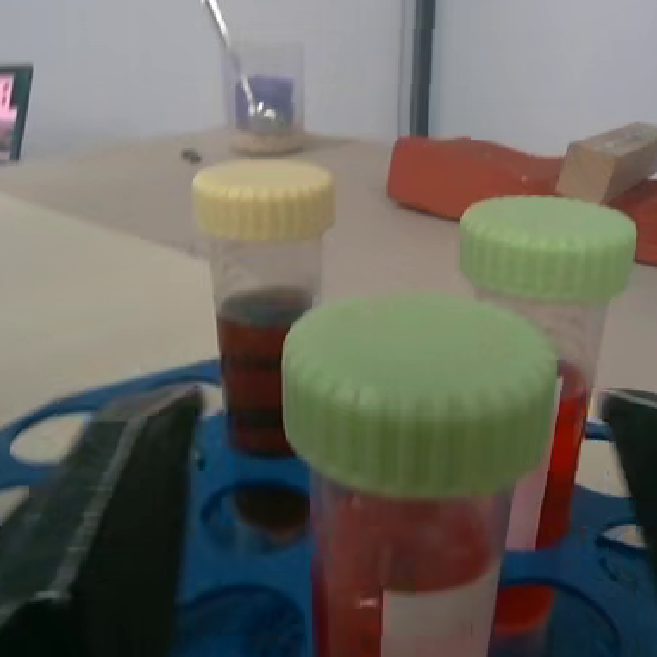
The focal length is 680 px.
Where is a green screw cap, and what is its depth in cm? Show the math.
Pixel: (419, 392)
Edges: (283, 395), (552, 395)
Size in the image = 552 - 283 = 269 px
Physical size: about 3.3 cm
Depth = focal length * physical size / size in the image = 680 * 3.3 / 269 = 8.3 cm
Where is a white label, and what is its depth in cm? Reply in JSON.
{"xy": [435, 638], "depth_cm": 9.6}
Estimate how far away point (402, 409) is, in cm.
7.6
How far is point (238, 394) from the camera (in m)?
0.18
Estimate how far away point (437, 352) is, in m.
0.09
